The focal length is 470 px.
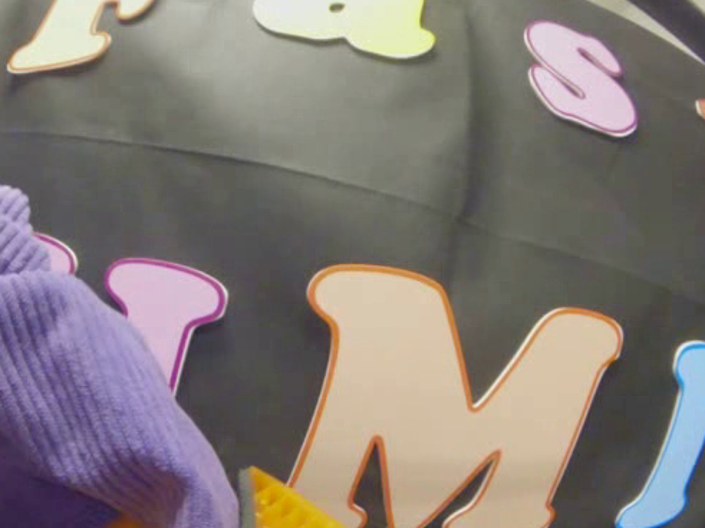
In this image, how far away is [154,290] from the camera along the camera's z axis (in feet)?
1.299

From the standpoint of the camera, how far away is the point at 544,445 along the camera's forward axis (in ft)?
1.359

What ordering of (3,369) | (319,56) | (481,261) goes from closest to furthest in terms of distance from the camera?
(3,369) < (481,261) < (319,56)

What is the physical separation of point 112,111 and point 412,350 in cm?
43.9

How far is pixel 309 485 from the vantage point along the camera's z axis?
361 millimetres

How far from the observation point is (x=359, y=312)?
38.0 centimetres

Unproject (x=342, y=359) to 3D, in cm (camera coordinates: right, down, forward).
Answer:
(-0.6, 8.9, 37.5)

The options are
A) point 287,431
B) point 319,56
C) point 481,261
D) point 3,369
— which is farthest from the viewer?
point 319,56

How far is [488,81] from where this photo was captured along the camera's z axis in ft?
1.803

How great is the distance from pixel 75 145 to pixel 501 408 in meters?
0.551

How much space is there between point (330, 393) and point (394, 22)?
0.543 metres

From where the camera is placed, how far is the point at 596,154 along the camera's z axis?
21.30 inches

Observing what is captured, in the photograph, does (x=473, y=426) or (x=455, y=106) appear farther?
(x=455, y=106)

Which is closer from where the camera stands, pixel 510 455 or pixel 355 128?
pixel 510 455

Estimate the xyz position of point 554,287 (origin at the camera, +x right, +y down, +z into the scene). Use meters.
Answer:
(0.217, 0.025, 0.453)

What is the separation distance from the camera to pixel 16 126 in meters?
0.434

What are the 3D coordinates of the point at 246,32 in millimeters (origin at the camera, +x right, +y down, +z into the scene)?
(-116, -348, 523)

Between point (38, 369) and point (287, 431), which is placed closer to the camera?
point (38, 369)

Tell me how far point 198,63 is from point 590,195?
0.511 m

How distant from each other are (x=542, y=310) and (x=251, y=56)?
46.3 cm

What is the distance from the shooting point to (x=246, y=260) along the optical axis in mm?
414

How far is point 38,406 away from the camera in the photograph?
7.8 cm

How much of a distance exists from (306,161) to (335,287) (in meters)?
0.162
